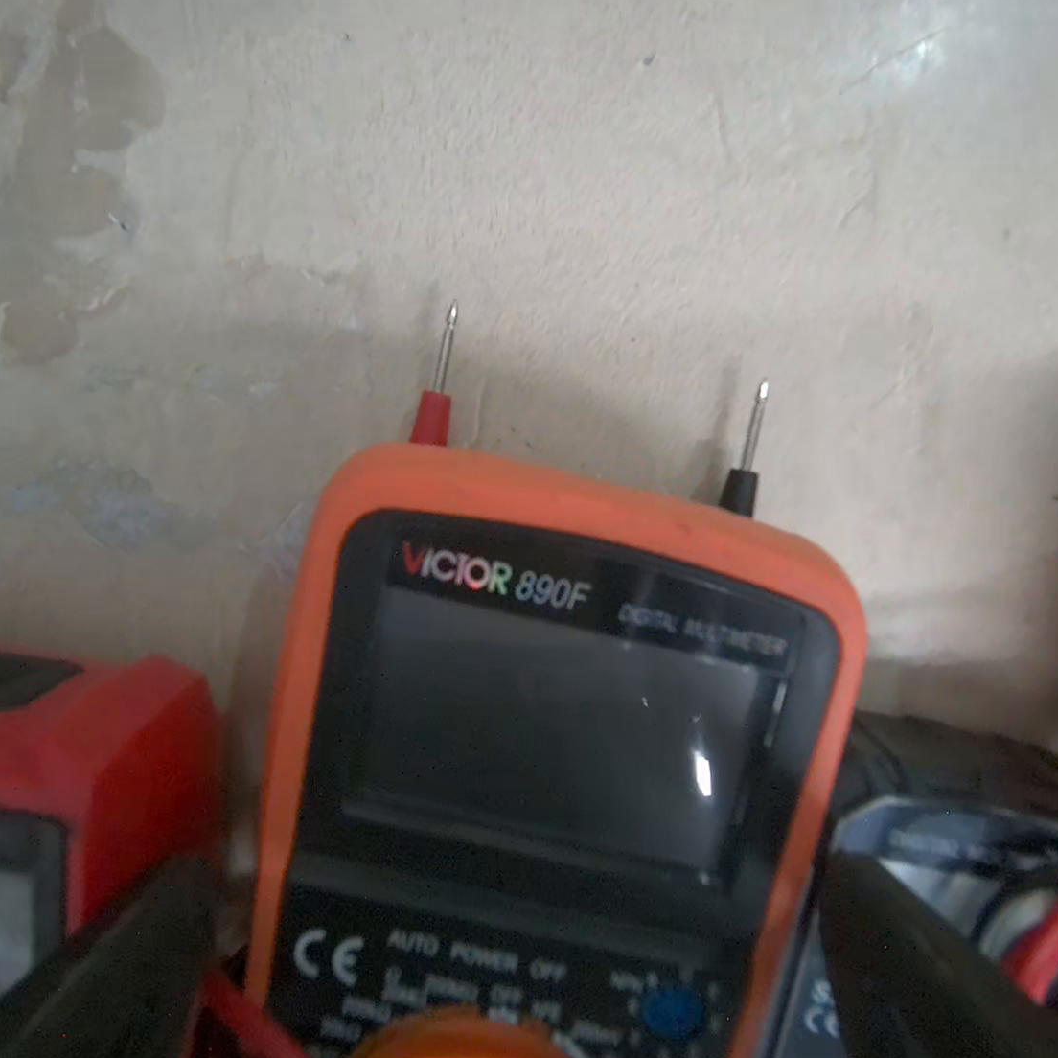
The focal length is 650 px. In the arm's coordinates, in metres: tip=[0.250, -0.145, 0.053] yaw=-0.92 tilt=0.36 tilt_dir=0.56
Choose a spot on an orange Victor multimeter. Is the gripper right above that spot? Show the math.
Orange Victor multimeter: at (556, 721)
Where the gripper would land: (526, 888)
Error right in the picture ≈ 0.004 m
Error up in the picture ≈ 0.027 m
Picture right, in the arm's axes = (cos(yaw), sin(yaw)) = (cos(-0.92), sin(-0.92)) = (0.606, -0.796)
Picture up, in the arm's axes = (-sin(yaw), cos(yaw)) = (0.796, 0.606)
Move = error right × picture right + error up × picture up = 0.004 × (0.606, -0.796) + 0.027 × (0.796, 0.606) = (0.024, 0.013) m
Target = tip + move = (0.250, -0.145) + (0.024, 0.013) = (0.274, -0.132) m
Length of the move = √(0.024² + 0.013²) = 0.027 m
Lined up (within 0.02 m)? 0.027 ≥ 0.02, so no
